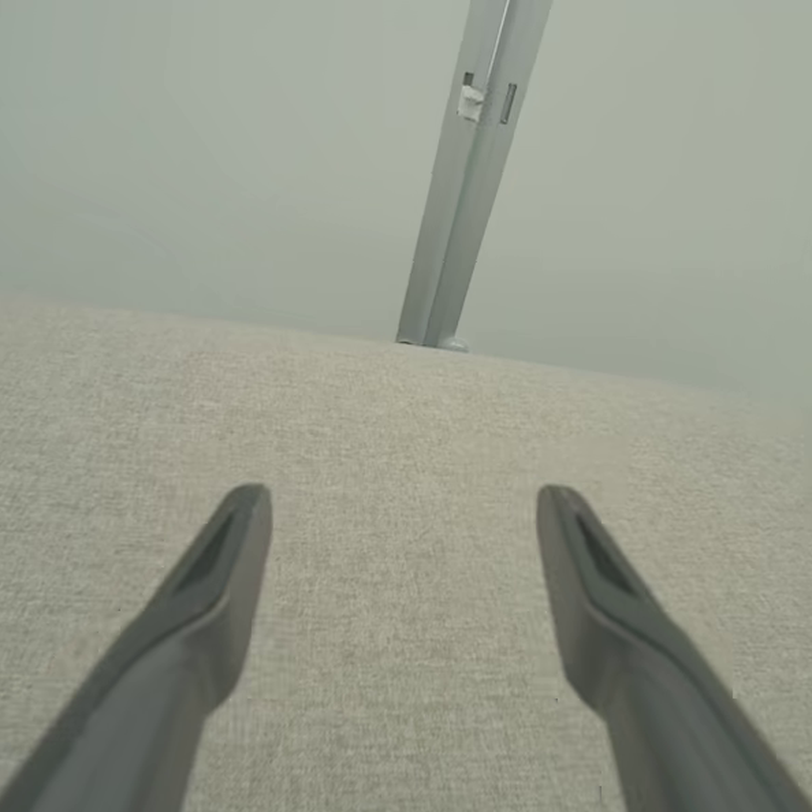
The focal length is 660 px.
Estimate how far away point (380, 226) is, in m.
0.661
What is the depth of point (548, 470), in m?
0.305
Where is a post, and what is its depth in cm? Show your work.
Pixel: (466, 178)
Endpoints: (435, 160), (502, 177)
Span in pixels = sqrt((502 - 435)**2 + (177 - 160)**2) = 69 px
Physical span ~ 6.9 cm
Depth = focal length * physical span / span in pixels = 660 * 6.9 / 69 = 66.0 cm
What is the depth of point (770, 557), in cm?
28.6
